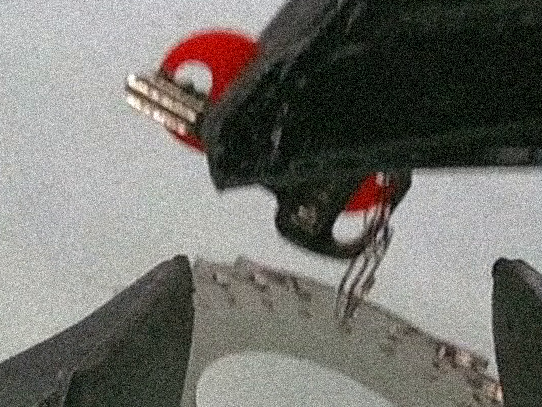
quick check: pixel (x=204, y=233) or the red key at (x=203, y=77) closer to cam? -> red key at (x=203, y=77)
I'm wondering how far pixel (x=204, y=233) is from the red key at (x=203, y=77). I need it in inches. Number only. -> 12.7
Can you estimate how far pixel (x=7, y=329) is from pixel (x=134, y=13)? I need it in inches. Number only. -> 12.4
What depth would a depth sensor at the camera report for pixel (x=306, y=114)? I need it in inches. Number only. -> 5.1
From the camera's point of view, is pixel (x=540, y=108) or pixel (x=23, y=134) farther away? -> pixel (x=23, y=134)
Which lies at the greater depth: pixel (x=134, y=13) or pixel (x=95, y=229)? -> pixel (x=134, y=13)
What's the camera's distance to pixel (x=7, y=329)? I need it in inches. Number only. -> 15.6
